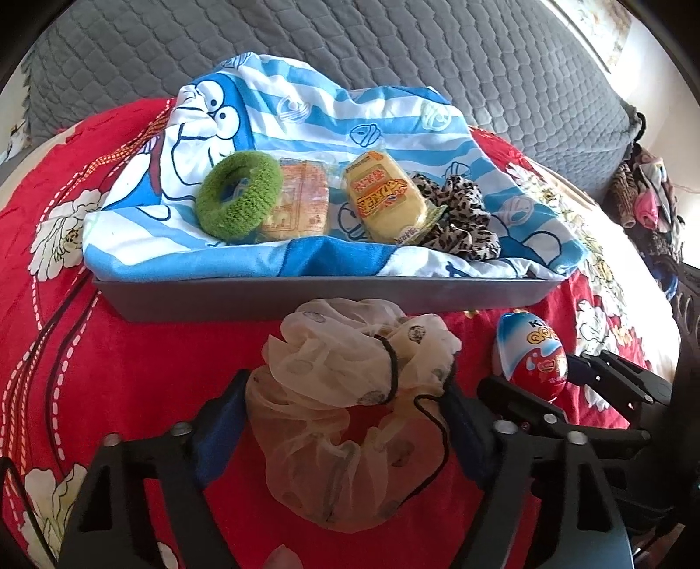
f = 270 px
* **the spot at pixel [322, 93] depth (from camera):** 8.2 inches
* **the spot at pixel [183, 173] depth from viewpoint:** 6.3 inches
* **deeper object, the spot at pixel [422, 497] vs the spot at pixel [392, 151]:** the spot at pixel [392, 151]
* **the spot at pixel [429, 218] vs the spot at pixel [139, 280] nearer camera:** the spot at pixel [139, 280]
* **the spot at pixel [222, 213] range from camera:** 5.0 inches
